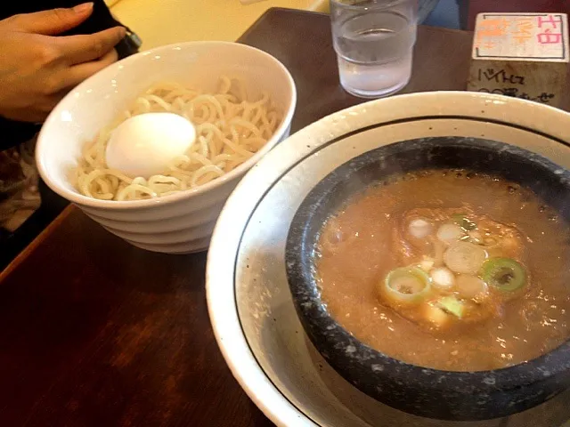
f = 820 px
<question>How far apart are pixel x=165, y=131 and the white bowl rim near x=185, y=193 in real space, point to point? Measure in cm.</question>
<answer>8.7 cm</answer>
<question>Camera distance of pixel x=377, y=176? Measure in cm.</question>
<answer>44.3 cm</answer>
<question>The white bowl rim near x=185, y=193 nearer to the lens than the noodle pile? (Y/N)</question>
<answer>Y</answer>
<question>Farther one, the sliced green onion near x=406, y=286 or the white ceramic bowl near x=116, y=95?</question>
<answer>the white ceramic bowl</answer>
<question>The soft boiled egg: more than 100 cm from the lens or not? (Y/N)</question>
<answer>N</answer>
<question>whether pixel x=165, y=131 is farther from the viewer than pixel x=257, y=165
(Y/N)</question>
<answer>Y</answer>
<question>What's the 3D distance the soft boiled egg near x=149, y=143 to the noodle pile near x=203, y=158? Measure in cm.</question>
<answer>3.6 cm</answer>
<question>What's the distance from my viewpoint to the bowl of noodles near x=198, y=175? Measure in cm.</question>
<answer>51.5 cm</answer>
